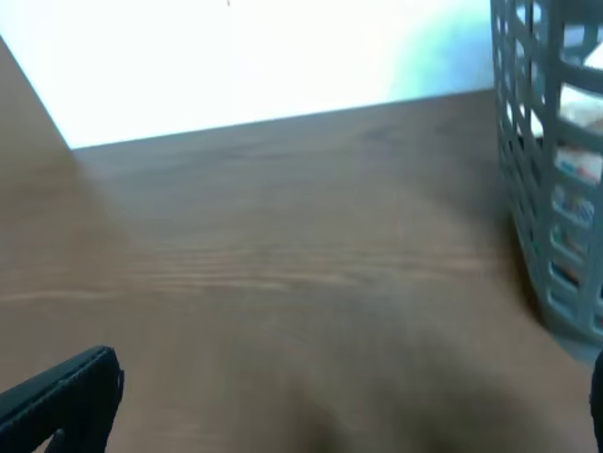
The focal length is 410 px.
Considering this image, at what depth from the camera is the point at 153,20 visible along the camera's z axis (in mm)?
567

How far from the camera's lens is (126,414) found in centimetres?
28.0

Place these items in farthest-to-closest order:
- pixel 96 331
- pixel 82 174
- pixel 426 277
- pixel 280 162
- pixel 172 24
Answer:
1. pixel 82 174
2. pixel 172 24
3. pixel 280 162
4. pixel 96 331
5. pixel 426 277

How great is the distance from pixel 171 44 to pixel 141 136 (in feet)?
0.558

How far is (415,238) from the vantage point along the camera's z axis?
35.7cm

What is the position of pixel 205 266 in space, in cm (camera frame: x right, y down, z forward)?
(-9.0, 3.7, 38.9)

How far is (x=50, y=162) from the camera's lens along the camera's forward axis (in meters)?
0.677

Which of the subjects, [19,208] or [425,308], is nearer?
[425,308]

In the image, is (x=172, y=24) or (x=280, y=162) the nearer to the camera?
(x=280, y=162)

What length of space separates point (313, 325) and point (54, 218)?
0.402 metres

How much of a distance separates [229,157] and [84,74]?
27.7 centimetres

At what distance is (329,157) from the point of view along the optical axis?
1.650 ft

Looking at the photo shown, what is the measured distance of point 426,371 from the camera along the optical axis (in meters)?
0.256

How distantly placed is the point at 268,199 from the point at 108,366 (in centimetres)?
36.9

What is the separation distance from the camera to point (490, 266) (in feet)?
1.026

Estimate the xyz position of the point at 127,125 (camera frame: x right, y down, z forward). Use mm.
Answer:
(-284, -165, 676)

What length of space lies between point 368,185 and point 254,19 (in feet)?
0.959

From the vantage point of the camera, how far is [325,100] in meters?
0.605

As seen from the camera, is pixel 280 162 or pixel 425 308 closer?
pixel 425 308

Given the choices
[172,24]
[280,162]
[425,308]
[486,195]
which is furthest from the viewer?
[172,24]

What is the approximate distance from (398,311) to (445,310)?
0.033 meters

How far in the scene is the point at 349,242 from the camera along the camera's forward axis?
37.1 cm

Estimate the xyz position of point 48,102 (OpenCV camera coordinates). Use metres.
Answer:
(-0.407, -0.199, 0.668)
